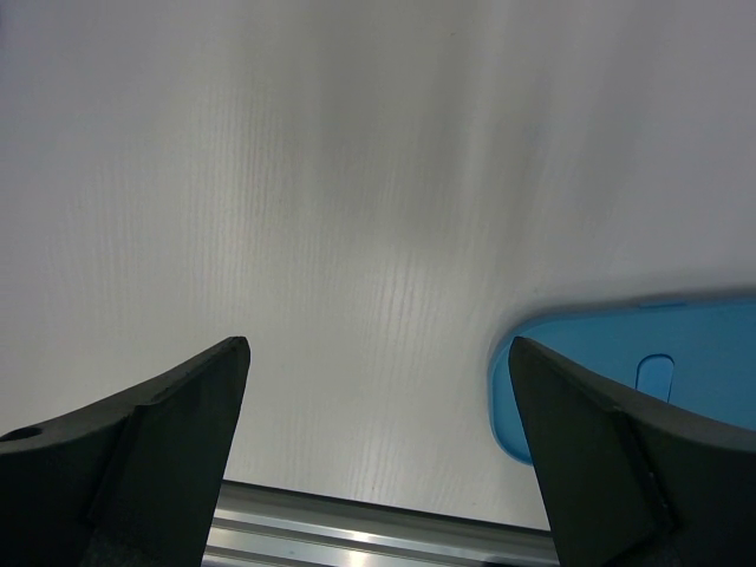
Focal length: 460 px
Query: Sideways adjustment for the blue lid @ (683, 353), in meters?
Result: 0.168 m to the right
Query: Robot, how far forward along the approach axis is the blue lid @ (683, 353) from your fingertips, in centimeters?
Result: ~5.4 cm
